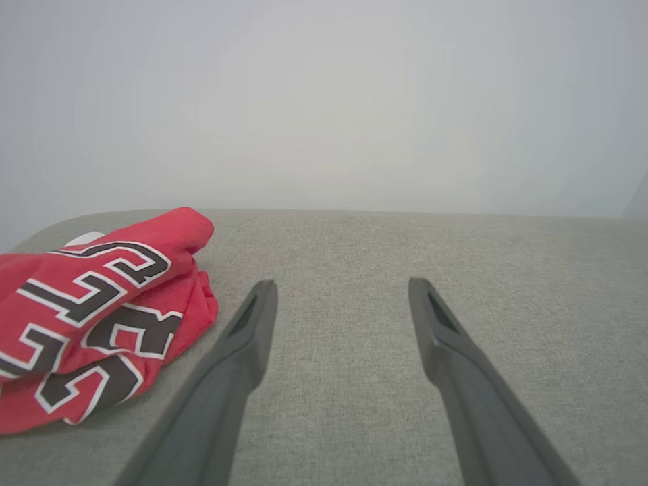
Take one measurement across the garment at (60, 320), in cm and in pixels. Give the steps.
Actual size ≈ 8.4 cm
Endpoints: (43, 253), (87, 417)
Apparent size = √((87 − 43)² + (417 − 253)²) = 170 px
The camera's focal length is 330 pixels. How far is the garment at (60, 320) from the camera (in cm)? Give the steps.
Depth = focal length × actual size ÷ apparent size = 330 × 8.4 ÷ 170 = 16.3 cm
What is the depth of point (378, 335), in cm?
22.9
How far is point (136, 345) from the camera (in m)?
0.189
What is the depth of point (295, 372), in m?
0.205
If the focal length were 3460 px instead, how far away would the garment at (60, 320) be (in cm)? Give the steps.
Depth = focal length × actual size ÷ apparent size = 3460 × 8.4 ÷ 170 = 171.0 cm
